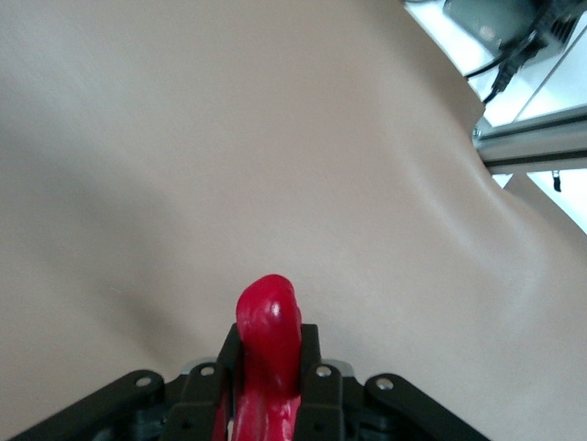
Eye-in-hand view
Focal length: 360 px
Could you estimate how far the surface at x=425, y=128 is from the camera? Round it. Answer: 0.37 meters
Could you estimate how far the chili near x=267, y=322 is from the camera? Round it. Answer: 0.14 meters
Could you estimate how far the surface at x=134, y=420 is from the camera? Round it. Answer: 0.10 meters
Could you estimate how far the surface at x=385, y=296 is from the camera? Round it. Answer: 0.37 meters
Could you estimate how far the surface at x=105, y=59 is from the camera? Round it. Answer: 0.28 meters
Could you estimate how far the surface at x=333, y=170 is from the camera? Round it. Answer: 0.34 meters
